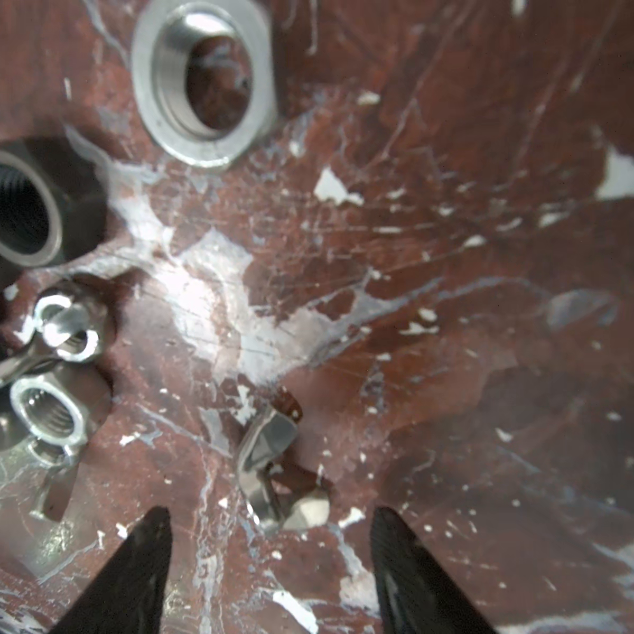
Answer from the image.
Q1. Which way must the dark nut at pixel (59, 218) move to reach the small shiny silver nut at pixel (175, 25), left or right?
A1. right

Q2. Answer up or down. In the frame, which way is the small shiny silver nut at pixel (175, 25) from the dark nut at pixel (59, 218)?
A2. up

